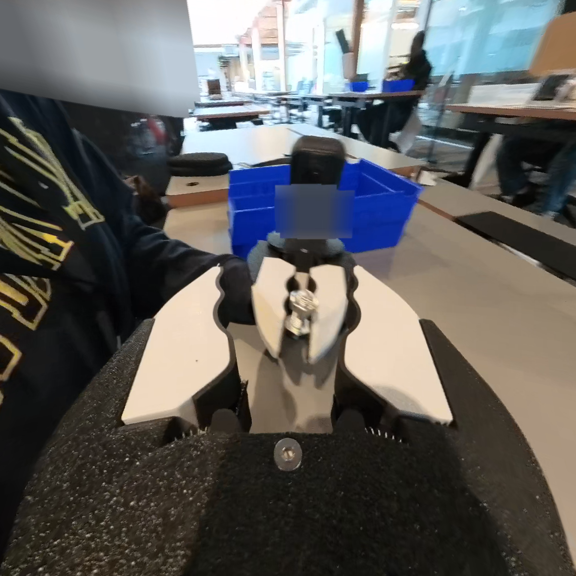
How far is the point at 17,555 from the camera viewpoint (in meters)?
0.040

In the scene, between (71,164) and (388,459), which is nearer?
(388,459)

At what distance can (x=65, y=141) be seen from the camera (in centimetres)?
24.5

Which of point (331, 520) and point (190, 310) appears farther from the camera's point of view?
point (190, 310)

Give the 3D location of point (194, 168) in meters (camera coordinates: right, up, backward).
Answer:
(-0.276, 0.355, -0.716)

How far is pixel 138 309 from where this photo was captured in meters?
0.306

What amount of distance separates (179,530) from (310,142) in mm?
217

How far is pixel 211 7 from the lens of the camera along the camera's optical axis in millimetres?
4378

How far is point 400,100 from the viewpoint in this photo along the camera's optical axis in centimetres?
284.8

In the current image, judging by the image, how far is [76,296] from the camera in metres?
0.189

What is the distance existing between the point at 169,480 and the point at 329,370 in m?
0.220

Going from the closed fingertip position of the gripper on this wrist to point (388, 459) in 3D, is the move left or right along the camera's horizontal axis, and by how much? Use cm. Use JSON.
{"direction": "right", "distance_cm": 2.0}

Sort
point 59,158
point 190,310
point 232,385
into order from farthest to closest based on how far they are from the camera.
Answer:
point 59,158 > point 190,310 > point 232,385

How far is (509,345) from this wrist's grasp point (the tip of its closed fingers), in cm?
27.9

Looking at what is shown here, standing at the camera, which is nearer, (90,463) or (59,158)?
(90,463)

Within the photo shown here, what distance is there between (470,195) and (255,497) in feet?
2.507

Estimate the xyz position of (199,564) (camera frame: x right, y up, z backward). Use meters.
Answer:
(-0.013, -0.041, -0.036)

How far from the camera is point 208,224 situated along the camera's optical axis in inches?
20.87

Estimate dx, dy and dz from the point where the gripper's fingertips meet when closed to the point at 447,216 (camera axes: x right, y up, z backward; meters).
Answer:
(0.348, 0.145, -0.386)

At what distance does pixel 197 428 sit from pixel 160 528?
2.7cm

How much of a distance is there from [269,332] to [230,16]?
6840 millimetres

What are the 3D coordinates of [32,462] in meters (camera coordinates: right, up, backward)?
(-0.147, -0.100, -0.139)

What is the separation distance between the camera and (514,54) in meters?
3.376

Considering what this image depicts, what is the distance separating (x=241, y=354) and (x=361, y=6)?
5855 millimetres

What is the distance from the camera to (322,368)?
0.251m

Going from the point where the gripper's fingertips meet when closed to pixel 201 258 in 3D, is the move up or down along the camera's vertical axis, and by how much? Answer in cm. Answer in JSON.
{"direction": "up", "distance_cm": 2.9}

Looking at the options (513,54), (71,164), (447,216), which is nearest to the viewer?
(71,164)
